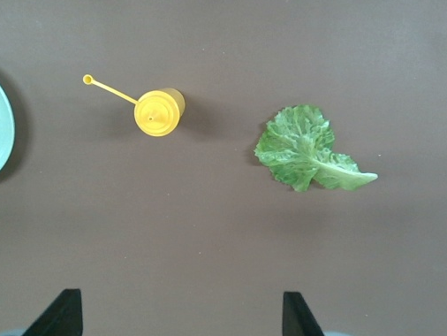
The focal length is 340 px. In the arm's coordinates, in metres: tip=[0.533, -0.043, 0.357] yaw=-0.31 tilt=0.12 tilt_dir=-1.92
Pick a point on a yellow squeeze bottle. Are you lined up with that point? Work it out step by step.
Yellow squeeze bottle: at (155, 110)
Where the gripper would land: (199, 159)
Offset right in the image ≈ -0.039 m
Offset up in the image ≈ 0.080 m
Image right, in the arm's axes = (cos(yaw), sin(yaw)) = (cos(-0.31), sin(-0.31)) = (0.952, -0.305)
Image up, in the arm's axes = (-sin(yaw), cos(yaw)) = (0.305, 0.952)
Move = offset right · image right + offset up · image up = -0.039 · (0.952, -0.305) + 0.080 · (0.305, 0.952) = (-0.013, 0.088) m
Goal = tip + move = (0.533, -0.043) + (-0.013, 0.088) = (0.520, 0.045) m
Length of the move = √((-0.013)² + 0.088²) = 0.089 m
Lined up (within 0.02 m)? 0.089 ≥ 0.02, so no
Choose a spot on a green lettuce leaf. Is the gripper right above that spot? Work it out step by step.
Green lettuce leaf: at (308, 150)
Where the gripper would land: (199, 159)
Offset right in the image ≈ 0.157 m
Offset up in the image ≈ 0.015 m
Image right, in the arm's axes = (cos(yaw), sin(yaw)) = (cos(-0.31), sin(-0.31)) = (0.952, -0.305)
Image up, in the arm's axes = (-sin(yaw), cos(yaw)) = (0.305, 0.952)
Move = offset right · image right + offset up · image up = 0.157 · (0.952, -0.305) + 0.015 · (0.305, 0.952) = (0.154, -0.034) m
Goal = tip + move = (0.533, -0.043) + (0.154, -0.034) = (0.687, -0.077) m
Length of the move = √(0.154² + (-0.034)²) = 0.158 m
Lined up (within 0.02 m)? 0.158 ≥ 0.02, so no
